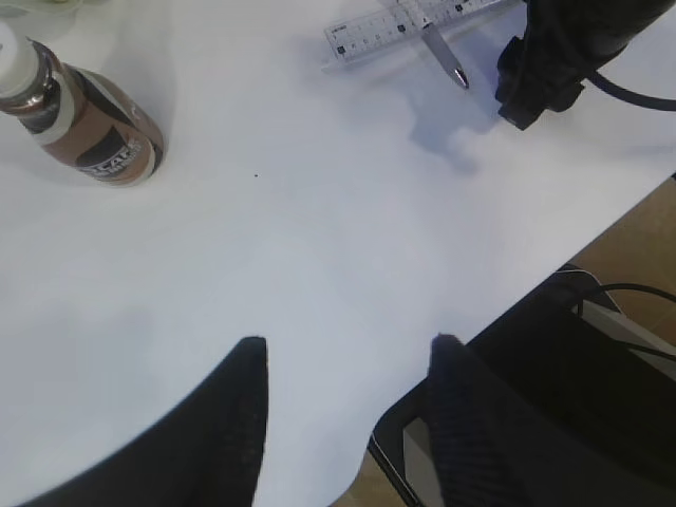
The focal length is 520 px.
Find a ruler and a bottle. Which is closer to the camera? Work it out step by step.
Ruler: pixel (357, 37), depth ~ 39.9 cm
Bottle: pixel (82, 120), depth ~ 28.0 cm
Depths: 28.0 < 39.9
Closer: bottle
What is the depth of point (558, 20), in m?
0.266
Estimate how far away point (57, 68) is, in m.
0.254
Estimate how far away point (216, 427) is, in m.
0.080
